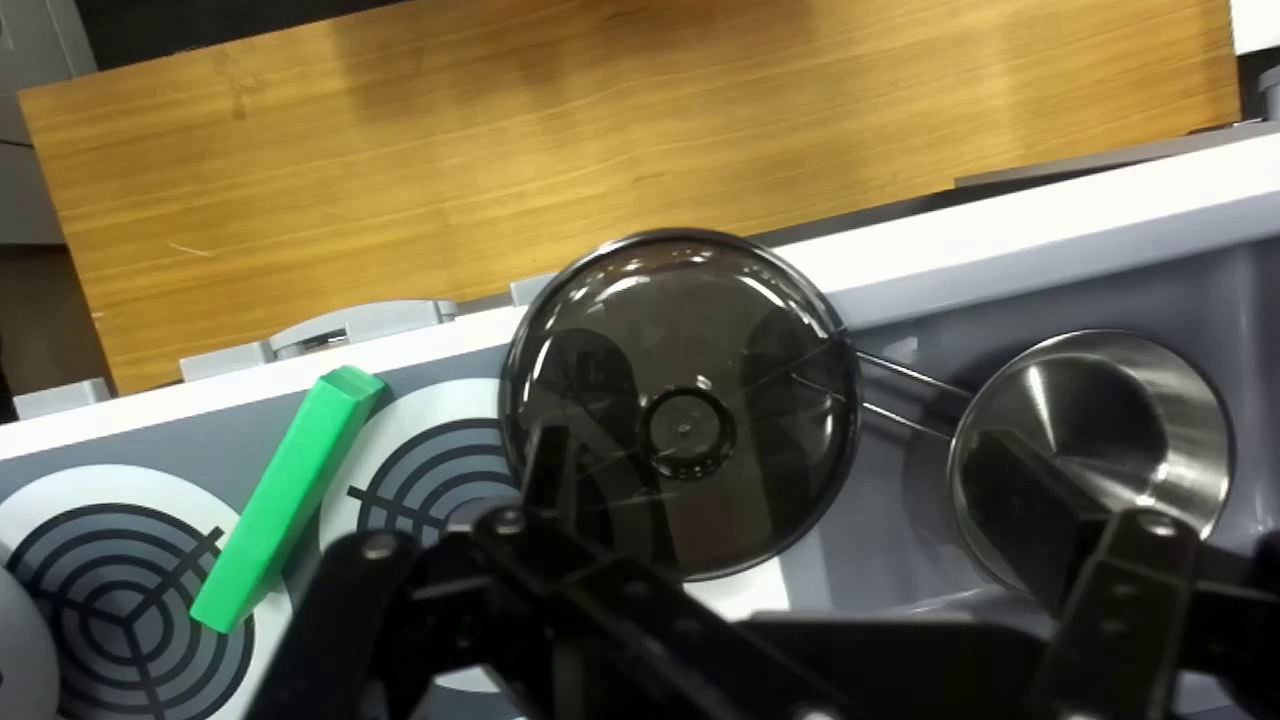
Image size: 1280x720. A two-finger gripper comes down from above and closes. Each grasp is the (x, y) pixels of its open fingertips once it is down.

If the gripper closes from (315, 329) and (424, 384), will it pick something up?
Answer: No

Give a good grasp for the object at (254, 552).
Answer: [[247, 458], [351, 512]]

